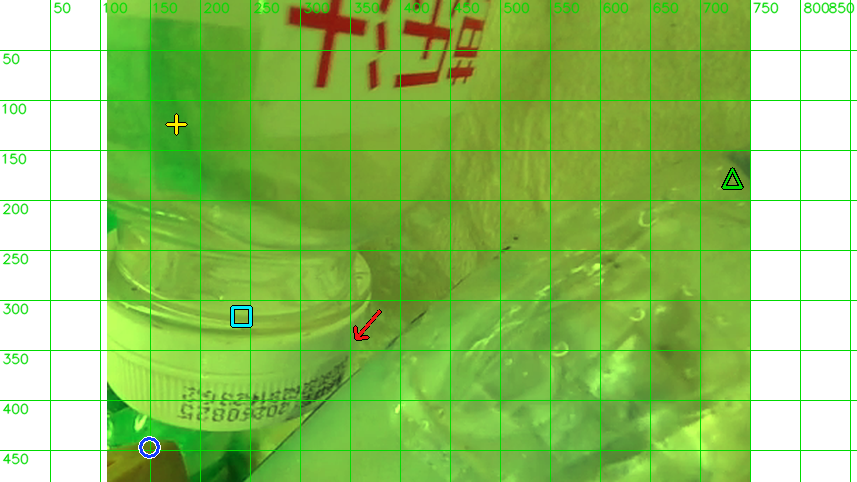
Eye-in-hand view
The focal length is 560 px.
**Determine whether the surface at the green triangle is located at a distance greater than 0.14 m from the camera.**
no

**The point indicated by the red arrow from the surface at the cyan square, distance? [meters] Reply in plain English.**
That's roughly 0.020 m.

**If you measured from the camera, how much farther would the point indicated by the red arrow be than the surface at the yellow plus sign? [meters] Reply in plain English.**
Just about 0.032 m.

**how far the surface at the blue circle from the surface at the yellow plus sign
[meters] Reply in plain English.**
Somewhere around 0.058 m.

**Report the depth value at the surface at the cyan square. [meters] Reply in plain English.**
0.074 m from the camera.

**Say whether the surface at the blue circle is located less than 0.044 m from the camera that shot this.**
no

